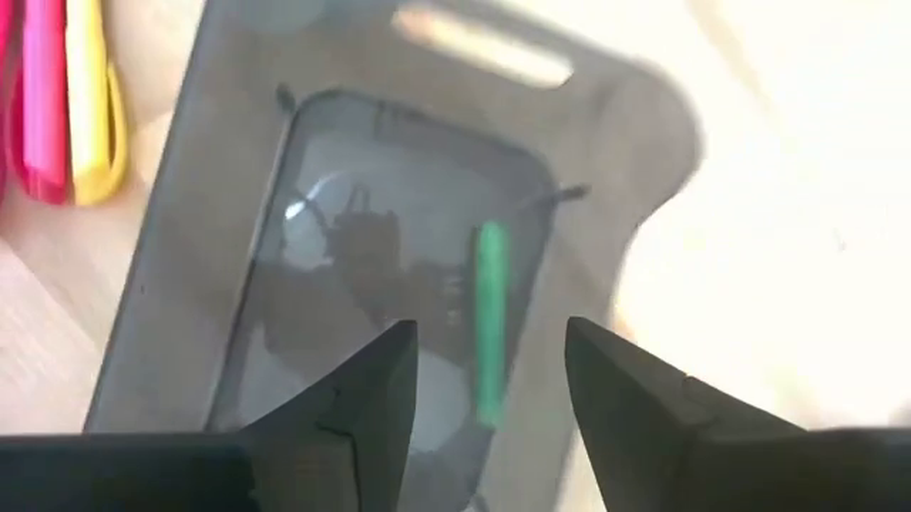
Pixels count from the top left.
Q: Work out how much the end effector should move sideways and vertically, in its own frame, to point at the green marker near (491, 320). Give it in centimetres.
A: 0.8 cm to the right, 4.4 cm down
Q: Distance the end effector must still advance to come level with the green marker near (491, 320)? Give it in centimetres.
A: approx. 9.1 cm
